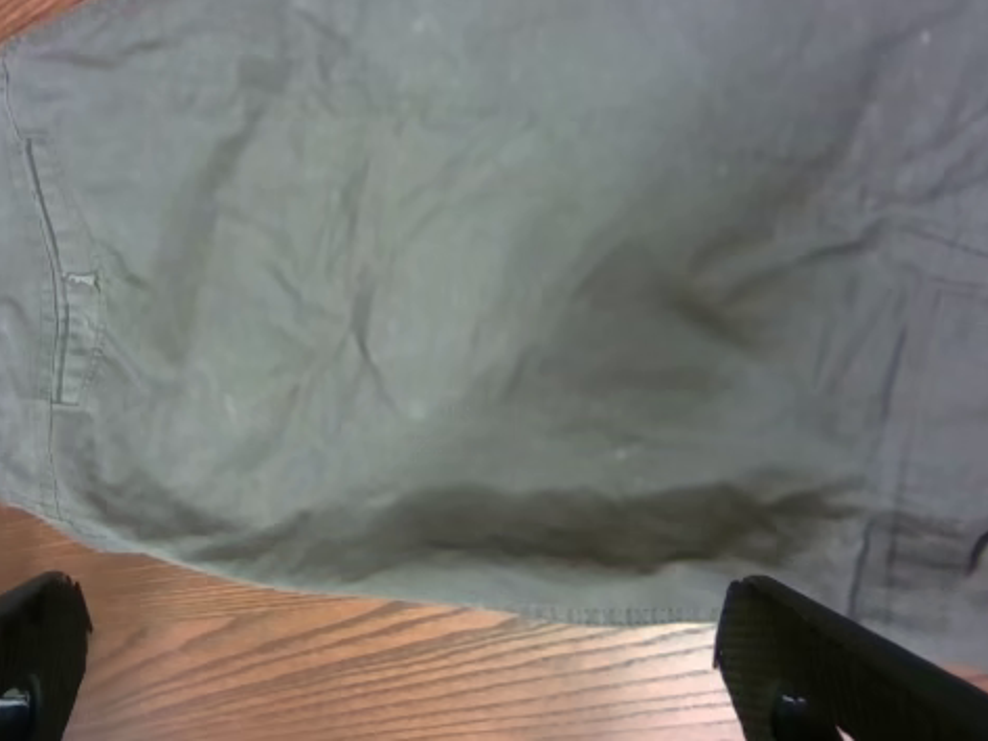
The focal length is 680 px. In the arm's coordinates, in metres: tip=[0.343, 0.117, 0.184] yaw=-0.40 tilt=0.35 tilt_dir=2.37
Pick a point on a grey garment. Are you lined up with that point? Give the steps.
Grey garment: pixel (522, 300)
Where the gripper would land: (560, 312)
Error right in the picture ≈ -0.016 m
Error up in the picture ≈ 0.004 m
Picture right, in the arm's axes = (cos(yaw), sin(yaw)) = (cos(-0.40), sin(-0.40)) = (0.921, -0.389)
Picture up, in the arm's axes = (-sin(yaw), cos(yaw)) = (0.389, 0.921)
Move = error right × picture right + error up × picture up = -0.016 × (0.921, -0.389) + 0.004 × (0.389, 0.921) = (-0.013, 0.010) m
Target = tip + move = (0.343, 0.117) + (-0.013, 0.010) = (0.330, 0.127) m
Distance to move = √((-0.013)² + 0.010²) = 0.016 m
Lined up (within 0.02 m)? 0.016 < 0.02, so yes
